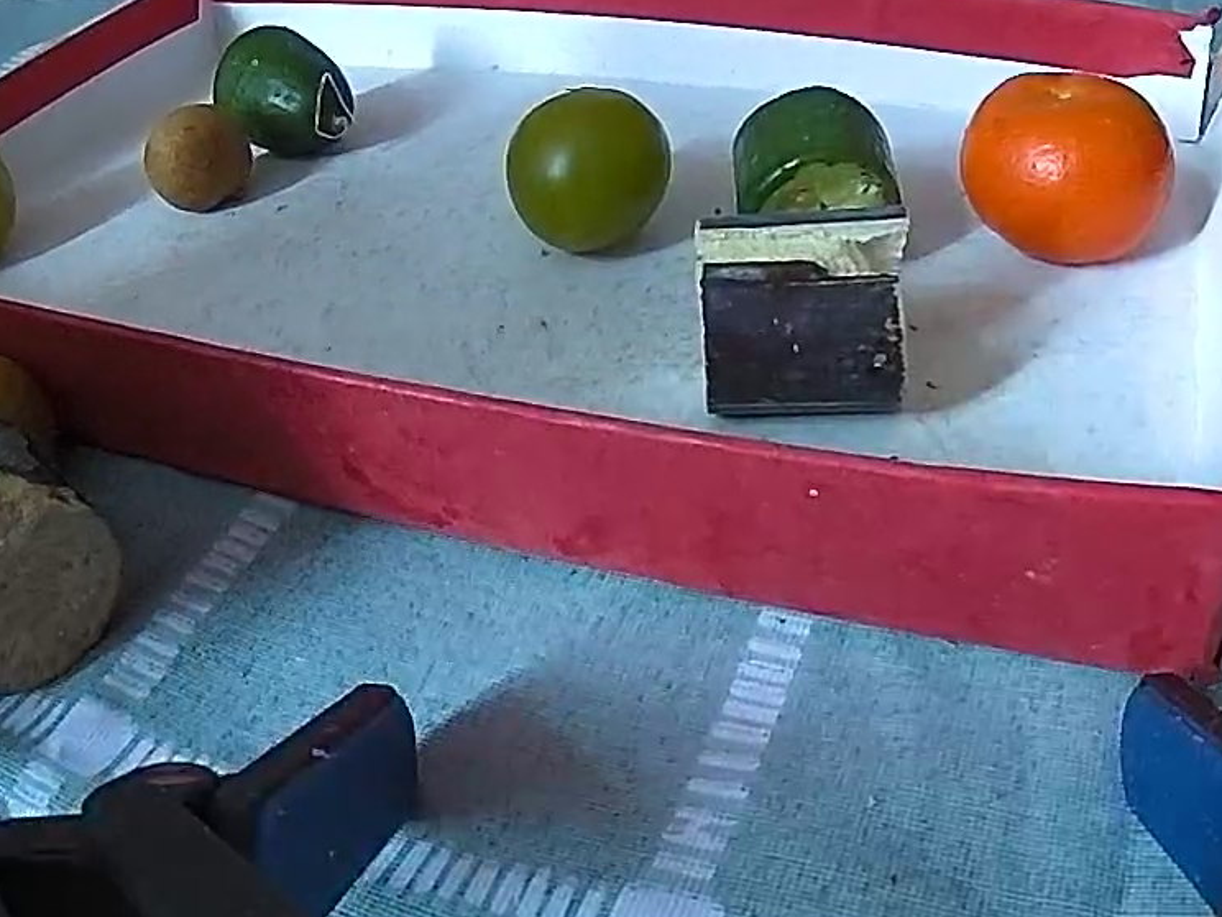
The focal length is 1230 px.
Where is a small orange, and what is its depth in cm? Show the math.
Pixel: (1066, 166)
Edge pixels: (960, 170), (1173, 170)
Span in pixels = 1173 - 960 = 213 px
Actual span ~ 4.5 cm
Distance from the camera = focal length * actual span / span in pixels = 1230 * 4.5 / 213 = 26.0 cm
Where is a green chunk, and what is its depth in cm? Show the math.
Pixel: (812, 153)
Edge pixels: (733, 155), (889, 146)
Span in pixels = sqrt((889 - 733)**2 + (155 - 146)**2) = 156 px
Actual span ~ 3.2 cm
Distance from the camera = focal length * actual span / span in pixels = 1230 * 3.2 / 156 = 25.2 cm
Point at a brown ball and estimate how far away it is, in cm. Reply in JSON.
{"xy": [196, 158], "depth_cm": 26.6}
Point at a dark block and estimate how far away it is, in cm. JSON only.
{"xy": [803, 334], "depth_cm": 19.5}
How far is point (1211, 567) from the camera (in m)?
0.151
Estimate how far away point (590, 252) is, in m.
0.260
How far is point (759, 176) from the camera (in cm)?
24.2
